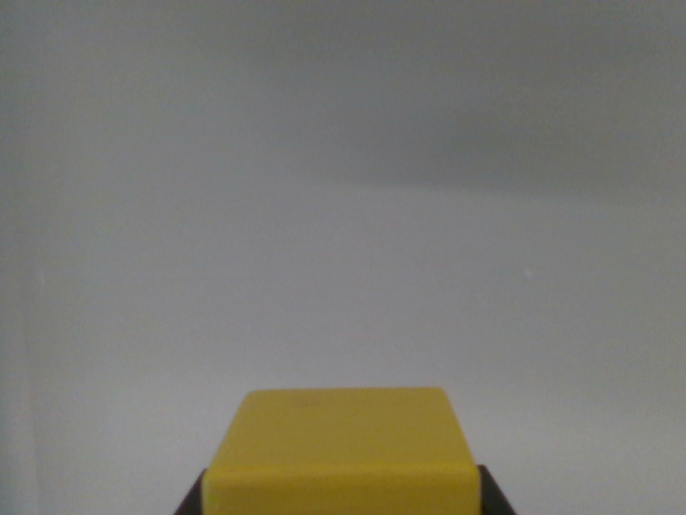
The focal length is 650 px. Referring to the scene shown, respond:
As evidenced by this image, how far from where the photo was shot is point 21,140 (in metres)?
0.316

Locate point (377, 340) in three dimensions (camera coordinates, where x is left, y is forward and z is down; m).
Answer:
(-0.015, 0.328, 0.038)

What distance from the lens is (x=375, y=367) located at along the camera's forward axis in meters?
0.329

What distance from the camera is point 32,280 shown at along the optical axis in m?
0.325

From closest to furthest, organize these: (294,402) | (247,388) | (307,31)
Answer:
(294,402) → (307,31) → (247,388)

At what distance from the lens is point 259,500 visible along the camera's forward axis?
0.346 ft

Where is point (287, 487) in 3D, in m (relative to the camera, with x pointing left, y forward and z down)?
(0.010, 0.106, 0.036)

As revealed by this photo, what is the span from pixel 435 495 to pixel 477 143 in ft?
0.764

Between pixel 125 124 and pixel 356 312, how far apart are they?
14.3 centimetres

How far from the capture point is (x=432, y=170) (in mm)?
316

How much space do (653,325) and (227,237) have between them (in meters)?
0.213

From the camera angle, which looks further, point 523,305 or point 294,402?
point 523,305

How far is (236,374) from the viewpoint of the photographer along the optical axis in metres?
0.331

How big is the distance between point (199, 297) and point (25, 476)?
0.130m

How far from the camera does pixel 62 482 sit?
0.339 m

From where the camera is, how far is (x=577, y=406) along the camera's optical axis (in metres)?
0.329

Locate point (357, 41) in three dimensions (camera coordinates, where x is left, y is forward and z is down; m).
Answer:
(-0.005, 0.308, -0.105)

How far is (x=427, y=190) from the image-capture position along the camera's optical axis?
31.7 cm

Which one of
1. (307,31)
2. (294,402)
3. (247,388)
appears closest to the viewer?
(294,402)

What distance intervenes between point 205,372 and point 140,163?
10.8 cm

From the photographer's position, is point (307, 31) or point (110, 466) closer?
point (307, 31)

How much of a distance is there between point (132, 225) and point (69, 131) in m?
0.053

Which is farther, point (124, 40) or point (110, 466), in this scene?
point (110, 466)
